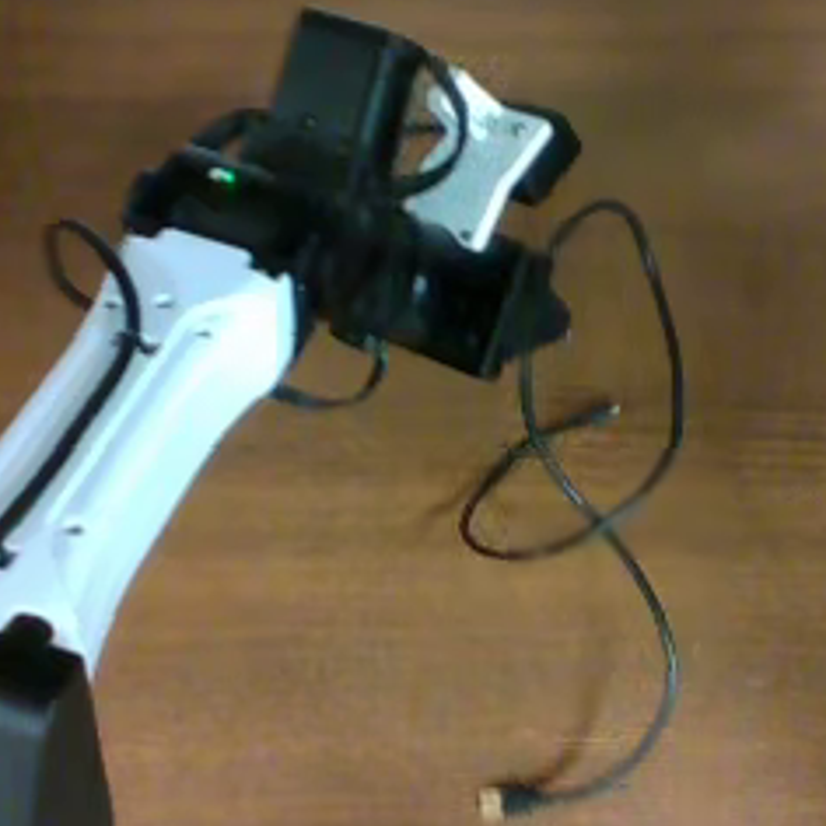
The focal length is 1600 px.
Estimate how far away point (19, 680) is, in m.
0.443
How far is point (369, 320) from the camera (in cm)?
70.4
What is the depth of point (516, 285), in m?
0.719
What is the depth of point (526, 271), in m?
0.720
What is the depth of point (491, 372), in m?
0.725
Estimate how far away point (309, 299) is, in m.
0.602
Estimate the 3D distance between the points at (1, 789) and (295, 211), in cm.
23.8
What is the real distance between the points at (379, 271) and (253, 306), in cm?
13.6
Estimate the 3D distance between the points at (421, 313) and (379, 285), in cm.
3.2
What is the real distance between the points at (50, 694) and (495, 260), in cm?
34.5
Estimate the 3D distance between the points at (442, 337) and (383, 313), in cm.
4.4
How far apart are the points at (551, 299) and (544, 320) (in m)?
0.017
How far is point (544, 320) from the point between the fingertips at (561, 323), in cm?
1.4
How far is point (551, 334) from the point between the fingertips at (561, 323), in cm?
1.5
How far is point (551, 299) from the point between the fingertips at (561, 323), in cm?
2.7
